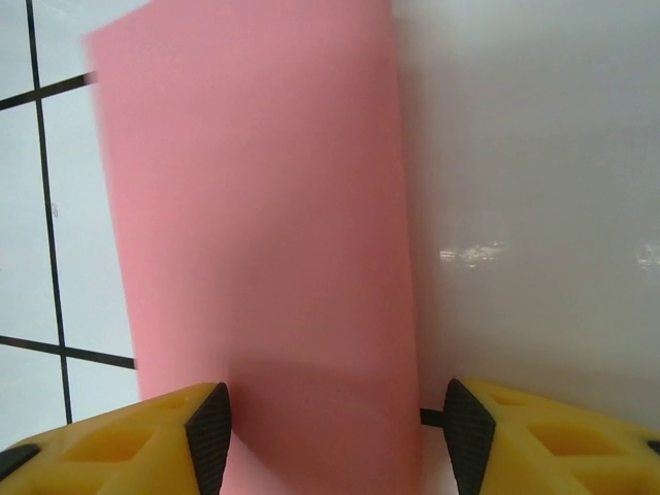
Depth check: which is nearer the camera, the spot at pixel (x=68, y=340) or the spot at pixel (x=437, y=192)? Answer in a sentence.
Comparing the spot at pixel (x=68, y=340) with the spot at pixel (x=437, y=192), the nearer to the camera is the spot at pixel (x=437, y=192).
Determine the distance from the spot at pixel (x=194, y=107) to the spot at pixel (x=99, y=382). Measure in millimetres. A rough figure will do. Answer in a sentence.
distance from the spot at pixel (x=194, y=107) to the spot at pixel (x=99, y=382) is roughly 111 millimeters
From where this photo was taken, how far away is the spot at pixel (x=99, y=382) in millimetres? A rough figure will do. Answer in a sentence.
Relative to the camera, the spot at pixel (x=99, y=382) sits at a depth of 153 millimeters.
Of the two, the spot at pixel (x=298, y=75) and the spot at pixel (x=578, y=441), which is closest to the camera? Answer in a sentence.
Measured from the camera, the closer of the spot at pixel (x=298, y=75) and the spot at pixel (x=578, y=441) is the spot at pixel (x=578, y=441).
